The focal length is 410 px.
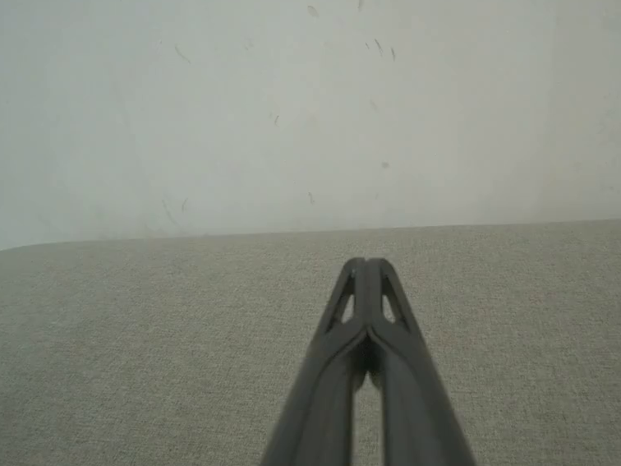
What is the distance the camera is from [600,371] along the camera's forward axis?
24.2 centimetres

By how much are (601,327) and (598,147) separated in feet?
1.06

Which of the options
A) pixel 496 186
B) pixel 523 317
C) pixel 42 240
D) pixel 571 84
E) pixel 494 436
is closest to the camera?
pixel 494 436

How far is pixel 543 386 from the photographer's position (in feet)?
0.79

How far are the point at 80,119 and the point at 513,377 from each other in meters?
0.72

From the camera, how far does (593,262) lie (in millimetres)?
343

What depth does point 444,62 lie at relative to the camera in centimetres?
48.7

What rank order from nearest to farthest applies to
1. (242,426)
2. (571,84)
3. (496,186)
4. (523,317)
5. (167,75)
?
(242,426), (523,317), (571,84), (496,186), (167,75)

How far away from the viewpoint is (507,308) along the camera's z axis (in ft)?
1.01

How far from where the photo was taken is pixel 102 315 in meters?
0.41

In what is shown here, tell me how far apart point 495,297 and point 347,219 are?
345 mm

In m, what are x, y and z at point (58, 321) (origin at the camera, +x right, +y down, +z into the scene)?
(-0.232, 0.082, 0.413)

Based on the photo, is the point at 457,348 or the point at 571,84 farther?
the point at 571,84

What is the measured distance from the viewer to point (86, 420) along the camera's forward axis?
298 mm

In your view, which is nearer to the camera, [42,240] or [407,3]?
[407,3]

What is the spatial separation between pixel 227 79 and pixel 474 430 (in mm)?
531

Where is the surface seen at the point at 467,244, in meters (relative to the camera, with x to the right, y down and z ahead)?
(0.165, 0.012, 0.409)

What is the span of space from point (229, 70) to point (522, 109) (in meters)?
0.40

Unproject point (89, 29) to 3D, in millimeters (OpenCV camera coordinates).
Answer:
(-314, -290, 608)

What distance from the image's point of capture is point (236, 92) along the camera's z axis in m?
0.59

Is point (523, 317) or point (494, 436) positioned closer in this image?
point (494, 436)

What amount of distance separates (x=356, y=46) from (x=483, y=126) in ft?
0.65

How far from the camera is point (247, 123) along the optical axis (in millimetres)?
612
